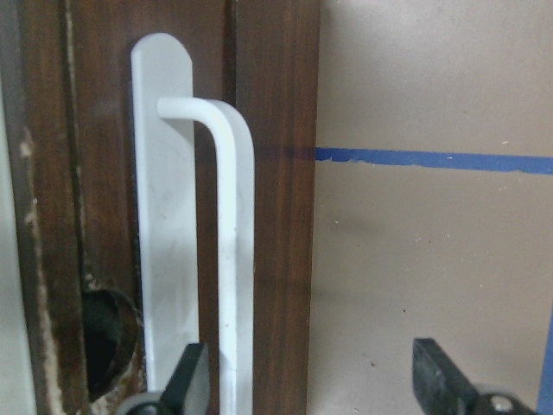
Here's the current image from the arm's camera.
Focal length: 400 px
which way in the cam pic up or down so the jaws face the white bar handle near (x=232, y=259)
A: up
B: down
A
left shift needed to align gripper with the white bar handle near (x=232, y=259)?
A: Yes
B: No
A
